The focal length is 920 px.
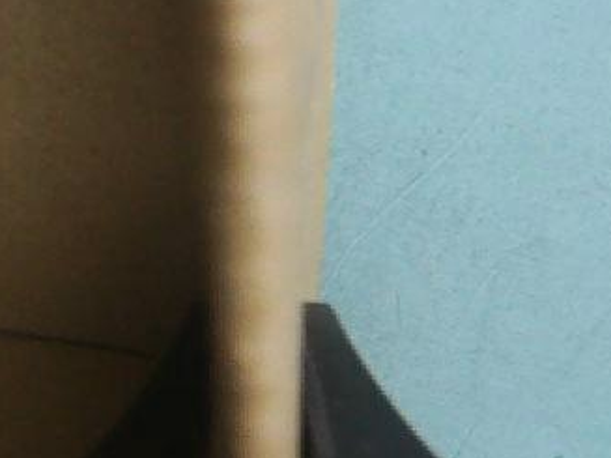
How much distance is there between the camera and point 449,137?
0.34 metres

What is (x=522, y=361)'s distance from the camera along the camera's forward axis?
1.117 ft

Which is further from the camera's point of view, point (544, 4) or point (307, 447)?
point (544, 4)

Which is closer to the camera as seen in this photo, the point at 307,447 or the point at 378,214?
the point at 307,447

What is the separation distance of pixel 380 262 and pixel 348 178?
0.03 meters

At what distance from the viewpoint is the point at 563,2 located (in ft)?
1.13

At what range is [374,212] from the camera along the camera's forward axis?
0.33m

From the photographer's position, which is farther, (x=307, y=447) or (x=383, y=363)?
(x=383, y=363)

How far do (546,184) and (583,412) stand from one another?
0.266ft

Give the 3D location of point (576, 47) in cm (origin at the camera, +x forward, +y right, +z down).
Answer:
(34.6, 10.0, -6.8)

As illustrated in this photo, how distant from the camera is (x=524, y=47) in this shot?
342 mm

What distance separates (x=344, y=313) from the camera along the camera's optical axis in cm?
33.0

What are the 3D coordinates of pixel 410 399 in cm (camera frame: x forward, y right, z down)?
(33.3, 3.6, 5.8)

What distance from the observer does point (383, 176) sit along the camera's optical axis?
0.33 meters

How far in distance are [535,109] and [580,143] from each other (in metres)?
0.02

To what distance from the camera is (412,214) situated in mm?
335

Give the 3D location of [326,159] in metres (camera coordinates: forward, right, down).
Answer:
(0.326, 0.007, -0.024)

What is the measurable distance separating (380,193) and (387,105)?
0.105 ft

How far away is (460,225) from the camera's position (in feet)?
1.11

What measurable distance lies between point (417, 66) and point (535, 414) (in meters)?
0.13

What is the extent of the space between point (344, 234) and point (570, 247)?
0.272 ft
